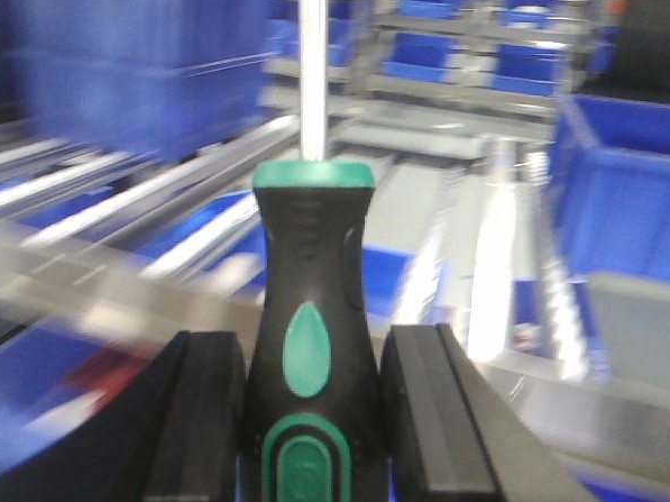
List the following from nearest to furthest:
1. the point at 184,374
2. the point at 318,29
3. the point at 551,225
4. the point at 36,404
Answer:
the point at 184,374, the point at 318,29, the point at 551,225, the point at 36,404

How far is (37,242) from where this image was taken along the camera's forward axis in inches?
24.00

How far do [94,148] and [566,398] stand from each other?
87.4 centimetres

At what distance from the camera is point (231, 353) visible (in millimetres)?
103

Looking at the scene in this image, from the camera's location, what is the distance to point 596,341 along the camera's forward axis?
59.7cm

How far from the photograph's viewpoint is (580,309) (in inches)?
25.73

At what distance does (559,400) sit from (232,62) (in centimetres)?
85.8

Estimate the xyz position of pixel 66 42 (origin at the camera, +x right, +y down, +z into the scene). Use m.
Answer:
(-0.469, -0.366, 0.939)

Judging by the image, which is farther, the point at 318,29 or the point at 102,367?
the point at 102,367

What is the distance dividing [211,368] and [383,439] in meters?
0.036

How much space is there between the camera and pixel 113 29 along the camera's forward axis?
0.905 metres

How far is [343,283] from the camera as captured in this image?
113 mm

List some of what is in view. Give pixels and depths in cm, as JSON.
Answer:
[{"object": "screwdriver", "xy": [309, 317], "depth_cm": 10.9}]

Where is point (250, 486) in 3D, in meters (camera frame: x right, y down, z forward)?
(-0.015, 0.043, 0.103)

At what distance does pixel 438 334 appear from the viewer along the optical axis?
0.109 m

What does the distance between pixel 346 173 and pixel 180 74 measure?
90.7 centimetres

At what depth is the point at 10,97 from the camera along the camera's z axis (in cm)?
105.9

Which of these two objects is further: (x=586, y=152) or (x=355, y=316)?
(x=586, y=152)
